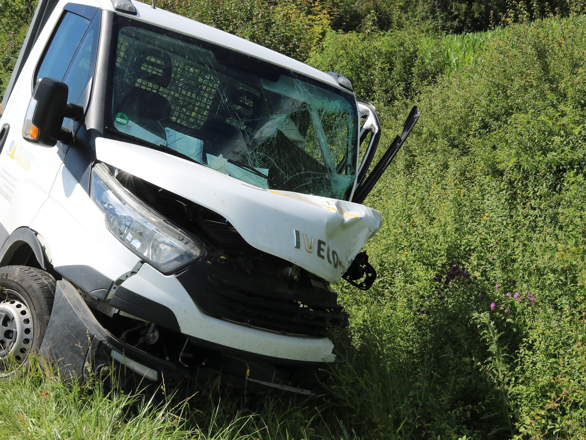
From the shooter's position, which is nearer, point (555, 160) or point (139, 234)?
point (139, 234)

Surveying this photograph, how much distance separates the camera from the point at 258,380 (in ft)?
12.3

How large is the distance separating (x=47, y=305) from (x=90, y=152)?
84cm

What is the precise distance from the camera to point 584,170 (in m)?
6.97

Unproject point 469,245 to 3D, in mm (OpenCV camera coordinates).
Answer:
(1460, 213, 6131)

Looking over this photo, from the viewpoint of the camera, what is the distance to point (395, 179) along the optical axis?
949 centimetres

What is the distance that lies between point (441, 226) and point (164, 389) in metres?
3.87

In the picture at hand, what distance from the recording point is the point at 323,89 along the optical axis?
4.99 m

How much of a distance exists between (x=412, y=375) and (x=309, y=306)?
120cm

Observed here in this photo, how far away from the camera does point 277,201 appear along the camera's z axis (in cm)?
357

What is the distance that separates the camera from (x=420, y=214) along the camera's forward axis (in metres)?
7.30

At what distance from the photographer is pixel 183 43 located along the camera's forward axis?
434 cm

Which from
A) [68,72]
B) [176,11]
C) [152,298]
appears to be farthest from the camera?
[176,11]

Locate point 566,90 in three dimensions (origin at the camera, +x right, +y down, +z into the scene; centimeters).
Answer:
(308, -146, 851)

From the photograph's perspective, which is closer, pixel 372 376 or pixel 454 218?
pixel 372 376

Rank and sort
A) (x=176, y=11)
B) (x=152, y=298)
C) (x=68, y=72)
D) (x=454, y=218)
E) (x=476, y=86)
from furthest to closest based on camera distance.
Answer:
(x=176, y=11) → (x=476, y=86) → (x=454, y=218) → (x=68, y=72) → (x=152, y=298)

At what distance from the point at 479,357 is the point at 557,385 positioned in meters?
0.58

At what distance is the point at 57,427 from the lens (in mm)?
3228

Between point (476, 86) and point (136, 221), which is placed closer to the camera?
point (136, 221)

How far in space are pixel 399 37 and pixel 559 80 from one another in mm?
6593

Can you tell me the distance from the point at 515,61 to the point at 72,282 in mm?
7868

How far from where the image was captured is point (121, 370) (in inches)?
135

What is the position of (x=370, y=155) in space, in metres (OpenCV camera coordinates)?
(0.52, -0.44, 4.96)
